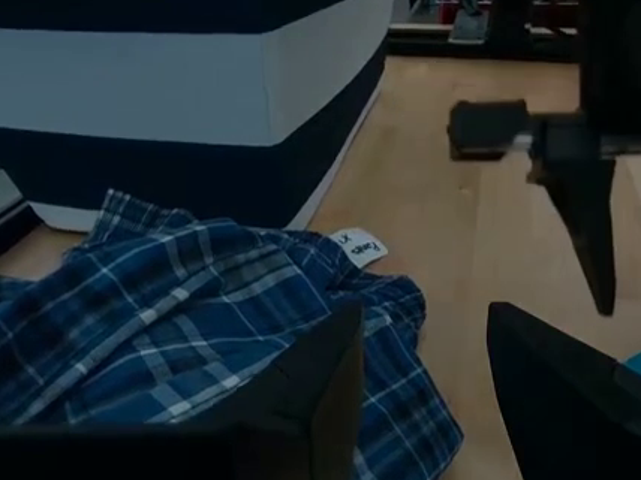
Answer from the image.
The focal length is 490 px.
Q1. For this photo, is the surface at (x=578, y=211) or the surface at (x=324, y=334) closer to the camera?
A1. The surface at (x=324, y=334).

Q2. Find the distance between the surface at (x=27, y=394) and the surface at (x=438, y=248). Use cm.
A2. 25.0 centimetres.

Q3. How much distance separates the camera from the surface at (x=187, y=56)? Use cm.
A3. 26.0 centimetres.

